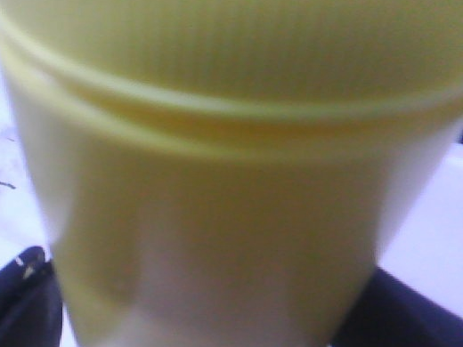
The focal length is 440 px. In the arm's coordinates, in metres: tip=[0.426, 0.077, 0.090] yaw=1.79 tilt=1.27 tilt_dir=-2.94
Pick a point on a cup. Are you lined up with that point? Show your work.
Cup: at (238, 117)
Spot straight below the gripper: (186, 274)
Gap right in the picture ≈ 0.011 m
Gap up in the picture ≈ 0.018 m
Picture right, in the arm's axes = (cos(yaw), sin(yaw)) = (cos(1.79), sin(1.79)) = (-0.217, 0.976)
Picture up, in the arm's axes = (-sin(yaw), cos(yaw)) = (-0.976, -0.217)
Move = gap right · picture right + gap up · picture up = 0.011 · (-0.217, 0.976) + 0.018 · (-0.976, -0.217) = (-0.020, 0.007) m
Goal = tip + move = (0.426, 0.077) + (-0.020, 0.007) = (0.406, 0.084) m
Length of the move = √((-0.020)² + 0.007²) = 0.021 m
Lined up (within 0.02 m)? 0.021 ≥ 0.02, so no
